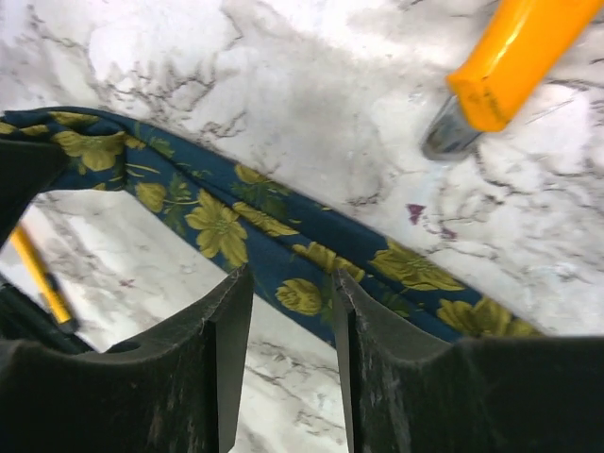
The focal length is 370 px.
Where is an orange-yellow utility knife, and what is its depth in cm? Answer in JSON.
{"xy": [529, 33], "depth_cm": 11.6}
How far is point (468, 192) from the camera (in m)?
0.15
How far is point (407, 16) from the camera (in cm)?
14.7
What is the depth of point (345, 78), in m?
0.16
